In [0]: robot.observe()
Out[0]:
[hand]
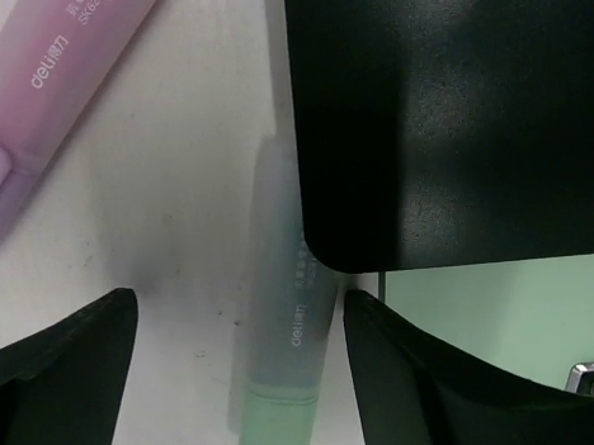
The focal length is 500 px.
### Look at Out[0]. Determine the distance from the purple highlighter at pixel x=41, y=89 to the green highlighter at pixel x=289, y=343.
102 mm

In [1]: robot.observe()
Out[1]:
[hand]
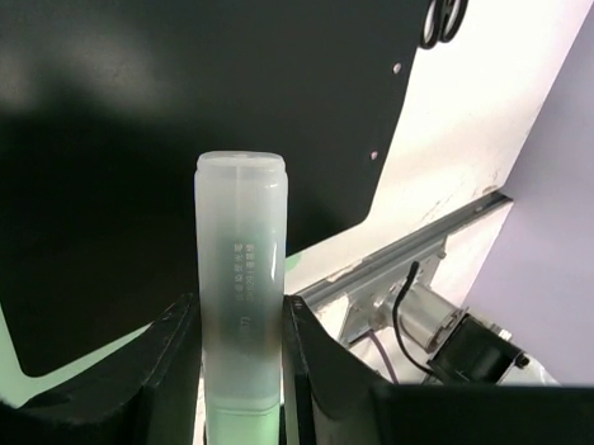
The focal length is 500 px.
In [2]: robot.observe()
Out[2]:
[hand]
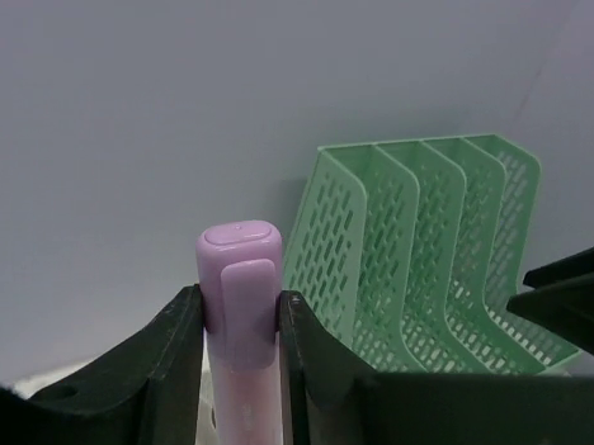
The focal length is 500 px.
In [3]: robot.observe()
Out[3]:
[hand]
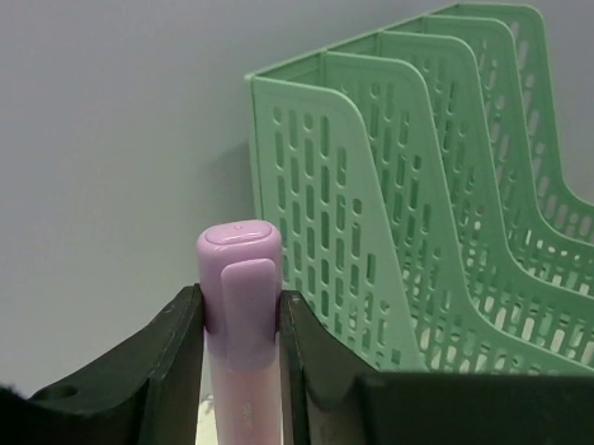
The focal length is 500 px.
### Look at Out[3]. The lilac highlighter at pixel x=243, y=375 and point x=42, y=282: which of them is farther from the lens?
point x=42, y=282

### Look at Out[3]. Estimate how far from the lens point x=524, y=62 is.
513 mm

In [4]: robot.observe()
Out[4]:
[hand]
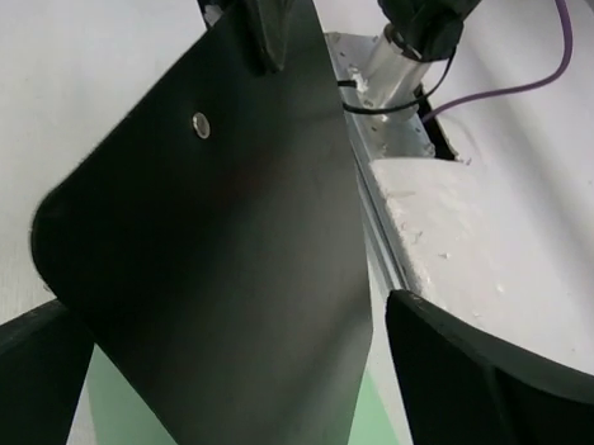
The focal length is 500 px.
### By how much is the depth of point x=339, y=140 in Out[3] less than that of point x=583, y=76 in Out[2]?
442 mm

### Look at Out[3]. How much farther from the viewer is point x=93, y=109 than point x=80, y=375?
191 mm

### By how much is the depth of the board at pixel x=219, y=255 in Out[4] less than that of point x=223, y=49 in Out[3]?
190 mm

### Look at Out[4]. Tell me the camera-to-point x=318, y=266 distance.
237 mm

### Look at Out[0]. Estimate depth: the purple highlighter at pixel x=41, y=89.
115 mm

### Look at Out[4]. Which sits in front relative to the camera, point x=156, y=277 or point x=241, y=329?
point x=156, y=277

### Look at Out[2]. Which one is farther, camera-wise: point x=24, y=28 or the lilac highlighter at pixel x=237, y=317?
point x=24, y=28

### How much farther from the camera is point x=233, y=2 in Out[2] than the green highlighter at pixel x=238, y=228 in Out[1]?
295 mm

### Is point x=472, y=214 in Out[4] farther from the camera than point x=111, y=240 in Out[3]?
yes

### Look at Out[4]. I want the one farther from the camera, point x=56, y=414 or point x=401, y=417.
point x=401, y=417

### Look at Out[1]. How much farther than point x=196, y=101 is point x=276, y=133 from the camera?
57 mm

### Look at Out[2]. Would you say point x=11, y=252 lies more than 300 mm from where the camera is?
yes

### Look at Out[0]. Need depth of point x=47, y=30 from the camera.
110 mm

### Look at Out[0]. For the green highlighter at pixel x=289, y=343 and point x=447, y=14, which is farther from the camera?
the green highlighter at pixel x=289, y=343

